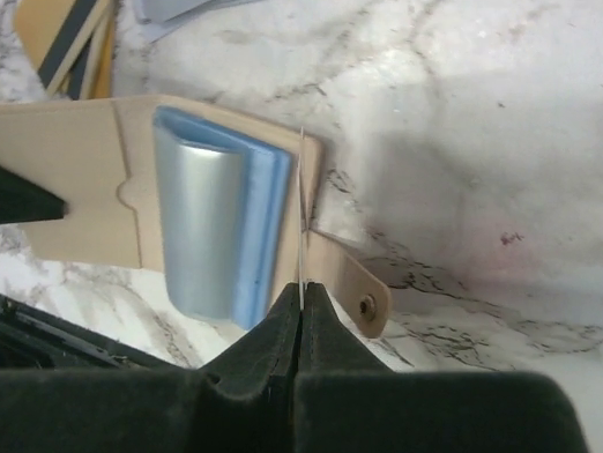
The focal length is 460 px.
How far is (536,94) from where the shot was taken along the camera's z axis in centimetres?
13.6

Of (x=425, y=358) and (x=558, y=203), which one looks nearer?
(x=558, y=203)

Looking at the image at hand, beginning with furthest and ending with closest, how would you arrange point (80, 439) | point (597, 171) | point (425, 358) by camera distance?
1. point (425, 358)
2. point (597, 171)
3. point (80, 439)

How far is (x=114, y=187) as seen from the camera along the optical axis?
0.222 metres

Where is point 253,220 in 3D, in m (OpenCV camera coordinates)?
(-0.020, -0.003, 0.195)

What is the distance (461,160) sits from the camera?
154mm

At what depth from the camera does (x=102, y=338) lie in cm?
33.7

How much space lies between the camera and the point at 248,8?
7.50 inches

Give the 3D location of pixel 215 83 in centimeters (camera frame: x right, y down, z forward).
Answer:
(-3.9, -6.5, 21.0)

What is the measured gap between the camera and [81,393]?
34 millimetres

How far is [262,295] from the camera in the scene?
210 millimetres

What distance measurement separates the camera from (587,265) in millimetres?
138

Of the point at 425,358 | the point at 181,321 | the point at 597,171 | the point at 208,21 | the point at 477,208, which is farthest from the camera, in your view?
the point at 181,321

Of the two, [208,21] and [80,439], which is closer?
[80,439]

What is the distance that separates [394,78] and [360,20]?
0.025 meters

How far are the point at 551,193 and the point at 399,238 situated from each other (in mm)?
56

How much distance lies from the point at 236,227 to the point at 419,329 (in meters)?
0.088

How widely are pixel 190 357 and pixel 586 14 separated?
0.252 meters

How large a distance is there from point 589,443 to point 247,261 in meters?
0.149

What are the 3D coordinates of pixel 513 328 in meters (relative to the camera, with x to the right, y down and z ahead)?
(0.076, 0.036, 0.157)

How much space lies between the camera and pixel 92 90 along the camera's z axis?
26.2cm

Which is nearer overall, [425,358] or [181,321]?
[425,358]

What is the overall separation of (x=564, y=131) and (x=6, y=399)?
149mm
